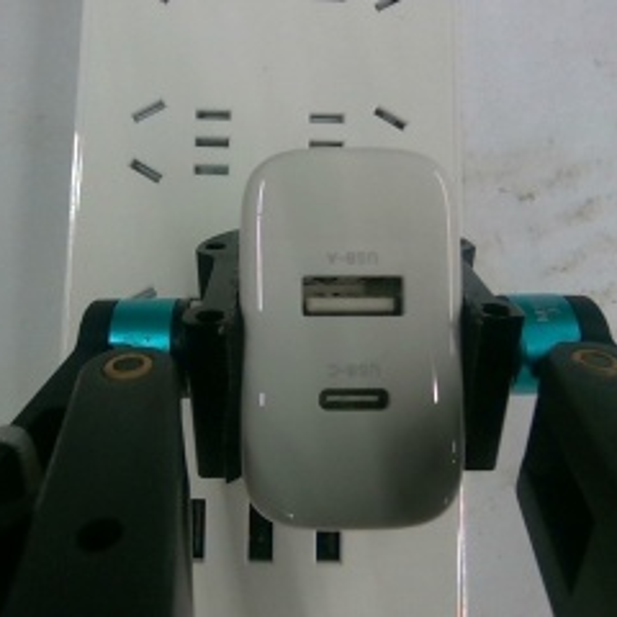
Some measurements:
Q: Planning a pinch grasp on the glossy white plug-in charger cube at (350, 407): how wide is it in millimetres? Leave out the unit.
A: 33
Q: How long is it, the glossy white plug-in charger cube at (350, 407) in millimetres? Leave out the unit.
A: 60
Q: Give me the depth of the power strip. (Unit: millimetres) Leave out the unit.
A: 125
